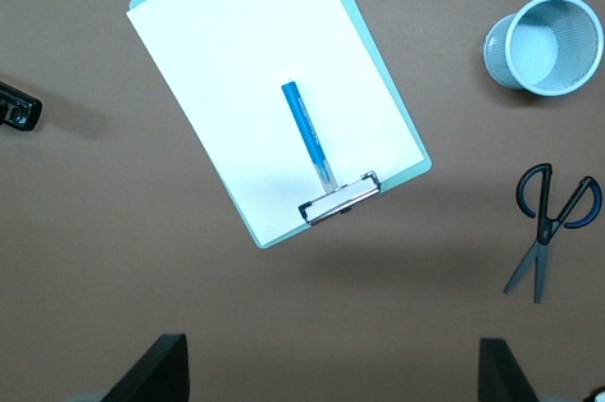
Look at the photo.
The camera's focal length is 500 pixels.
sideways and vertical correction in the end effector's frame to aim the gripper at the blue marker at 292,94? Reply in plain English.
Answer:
Move 7.0 cm to the left and 9.8 cm up.
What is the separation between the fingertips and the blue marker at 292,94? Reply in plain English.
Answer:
About 40.4 cm straight-line.
